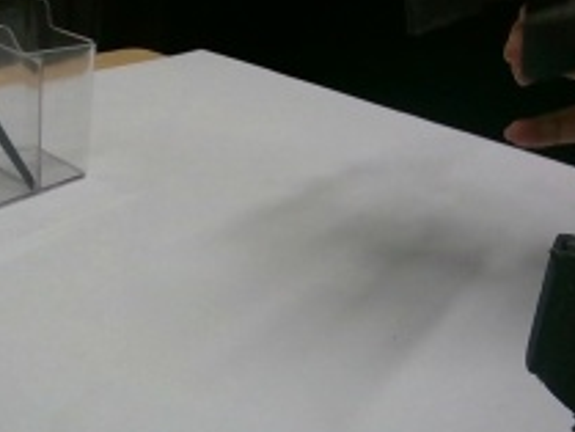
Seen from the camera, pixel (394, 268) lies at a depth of 14.1 in.
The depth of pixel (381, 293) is 13.0 in.
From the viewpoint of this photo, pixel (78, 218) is 13.0 in away.
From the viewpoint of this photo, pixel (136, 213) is 13.7 in away.
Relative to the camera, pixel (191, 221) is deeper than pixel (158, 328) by 3.6 in.
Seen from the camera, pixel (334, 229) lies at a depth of 15.2 in.
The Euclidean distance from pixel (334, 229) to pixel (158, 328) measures 6.1 in.
